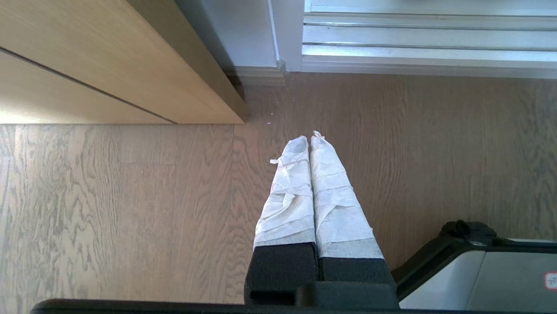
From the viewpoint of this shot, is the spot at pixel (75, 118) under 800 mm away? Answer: yes
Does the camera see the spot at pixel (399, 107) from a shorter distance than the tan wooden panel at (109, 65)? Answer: no
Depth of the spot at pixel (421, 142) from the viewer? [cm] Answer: 62.6
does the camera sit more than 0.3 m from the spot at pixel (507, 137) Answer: yes
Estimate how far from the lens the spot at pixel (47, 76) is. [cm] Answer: 32.2
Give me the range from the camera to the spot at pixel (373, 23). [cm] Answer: 57.3
